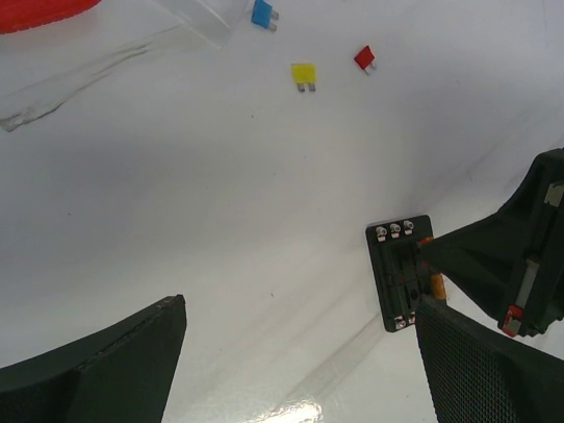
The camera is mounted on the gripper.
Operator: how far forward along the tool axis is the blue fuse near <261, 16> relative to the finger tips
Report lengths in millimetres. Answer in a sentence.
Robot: Only counting the approach direction, the blue fuse near <261, 16> is forward of the fingertip plane by 227 millimeters.
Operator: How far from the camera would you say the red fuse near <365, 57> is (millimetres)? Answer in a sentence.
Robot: The red fuse near <365, 57> is at a depth of 331 millimeters.
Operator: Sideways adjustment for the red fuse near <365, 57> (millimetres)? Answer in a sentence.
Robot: The lateral shift required before the jaws line up with the red fuse near <365, 57> is 60 millimeters to the right.
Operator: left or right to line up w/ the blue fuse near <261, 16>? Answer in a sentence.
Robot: With respect to the fingers, the blue fuse near <261, 16> is located on the left.
